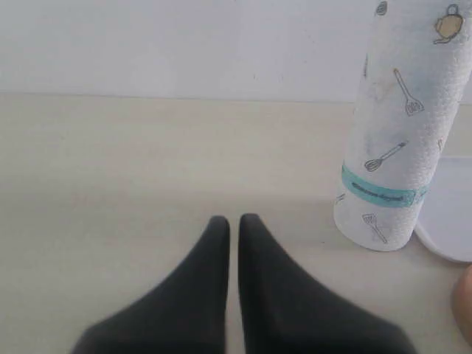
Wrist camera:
The forward distance from the fingertips along the gripper's pointing direction to the roll at pixel column 398, row 133 is 191 mm.
The sideways correction needed to align the end effector with the roll at pixel column 398, row 133 is 134 mm right.
